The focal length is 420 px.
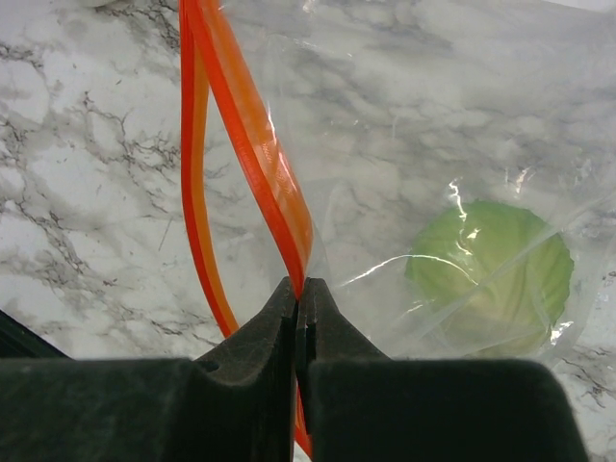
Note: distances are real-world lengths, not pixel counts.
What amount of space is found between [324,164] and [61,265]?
0.854 feet

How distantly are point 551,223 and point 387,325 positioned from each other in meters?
0.141

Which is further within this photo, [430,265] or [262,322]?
[430,265]

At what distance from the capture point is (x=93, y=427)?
3.1 centimetres

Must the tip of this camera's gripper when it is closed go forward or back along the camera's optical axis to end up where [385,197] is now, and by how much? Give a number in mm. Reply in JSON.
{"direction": "forward", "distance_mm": 179}

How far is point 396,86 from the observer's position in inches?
13.29

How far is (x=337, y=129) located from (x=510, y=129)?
0.134 meters

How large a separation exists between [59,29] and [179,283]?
29.2 centimetres

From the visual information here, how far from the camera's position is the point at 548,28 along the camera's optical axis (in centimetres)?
31.5

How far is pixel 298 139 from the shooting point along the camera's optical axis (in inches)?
13.82

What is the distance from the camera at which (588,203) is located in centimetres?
29.4

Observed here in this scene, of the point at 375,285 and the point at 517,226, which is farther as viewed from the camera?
the point at 375,285

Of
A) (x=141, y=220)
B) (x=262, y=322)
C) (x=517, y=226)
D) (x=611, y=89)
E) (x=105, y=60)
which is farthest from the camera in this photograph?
(x=105, y=60)

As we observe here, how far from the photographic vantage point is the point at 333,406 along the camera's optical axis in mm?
32

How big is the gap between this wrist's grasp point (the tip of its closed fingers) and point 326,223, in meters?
0.190

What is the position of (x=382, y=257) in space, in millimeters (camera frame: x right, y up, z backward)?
(58, -20, -323)

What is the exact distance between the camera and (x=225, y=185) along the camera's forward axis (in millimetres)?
361

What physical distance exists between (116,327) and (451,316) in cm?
28.1

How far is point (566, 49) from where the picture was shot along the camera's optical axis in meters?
0.310

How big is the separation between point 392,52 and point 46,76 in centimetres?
33.9

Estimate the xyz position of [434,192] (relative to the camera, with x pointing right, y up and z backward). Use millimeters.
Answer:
(98, 30, -320)

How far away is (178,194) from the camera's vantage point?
370 mm

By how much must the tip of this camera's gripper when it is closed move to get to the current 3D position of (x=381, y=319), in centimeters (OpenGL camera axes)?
(5.7, -4.7, -16.4)

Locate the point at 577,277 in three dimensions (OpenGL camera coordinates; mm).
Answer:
(193, -33, -289)

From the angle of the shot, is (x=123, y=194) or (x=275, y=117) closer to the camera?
(x=275, y=117)

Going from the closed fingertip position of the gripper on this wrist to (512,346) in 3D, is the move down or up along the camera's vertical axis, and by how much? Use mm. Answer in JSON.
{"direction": "down", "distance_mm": 60}

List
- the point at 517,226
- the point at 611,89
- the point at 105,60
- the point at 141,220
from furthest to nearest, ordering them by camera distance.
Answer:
the point at 105,60
the point at 141,220
the point at 611,89
the point at 517,226
